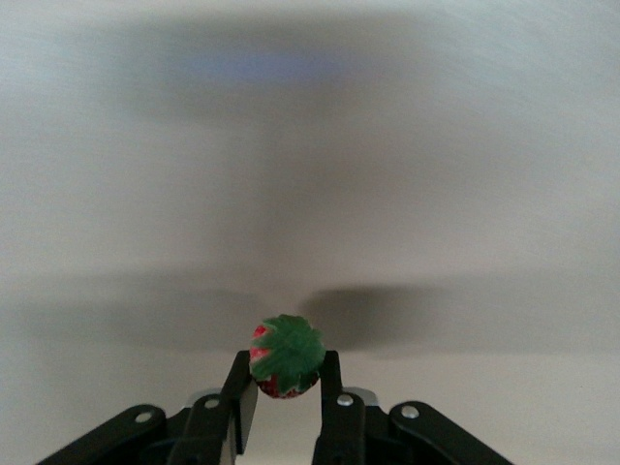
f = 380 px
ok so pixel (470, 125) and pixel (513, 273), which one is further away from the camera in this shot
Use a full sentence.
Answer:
In terms of distance to the camera, between pixel (470, 125) and pixel (513, 273) the larger belongs to pixel (513, 273).
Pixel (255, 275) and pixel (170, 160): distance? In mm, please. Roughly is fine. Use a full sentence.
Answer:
The 3D distance between pixel (255, 275) and pixel (170, 160) comes to 60 millimeters.
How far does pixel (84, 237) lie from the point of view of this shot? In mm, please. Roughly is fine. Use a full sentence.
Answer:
Pixel (84, 237) is at a depth of 169 millimeters.
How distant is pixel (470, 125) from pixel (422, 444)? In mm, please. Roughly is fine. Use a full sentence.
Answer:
The vector from pixel (422, 444) to pixel (470, 125) has a length of 101 millimeters.
